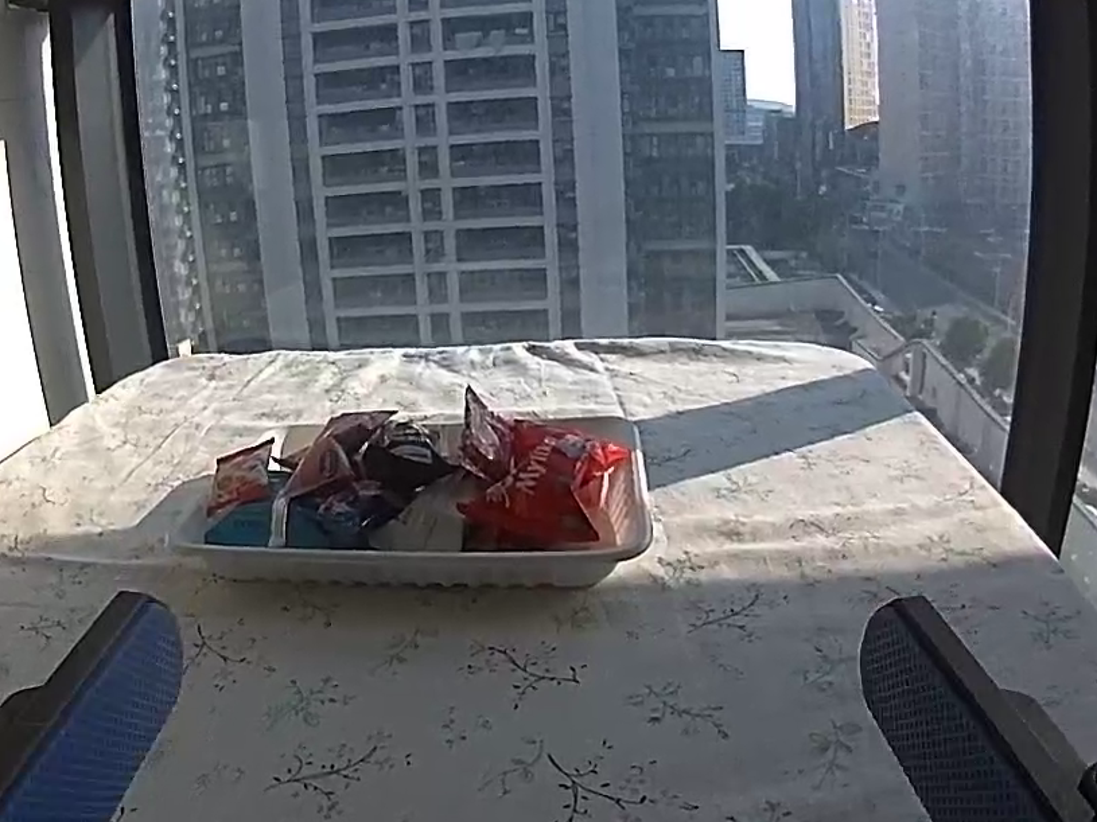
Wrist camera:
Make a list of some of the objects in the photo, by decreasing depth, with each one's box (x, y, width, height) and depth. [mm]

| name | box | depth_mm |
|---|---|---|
| blue snack package | [203, 439, 74, 109] | 484 |
| black snack package | [357, 418, 99, 82] | 464 |
| red snack bag | [462, 421, 169, 129] | 443 |

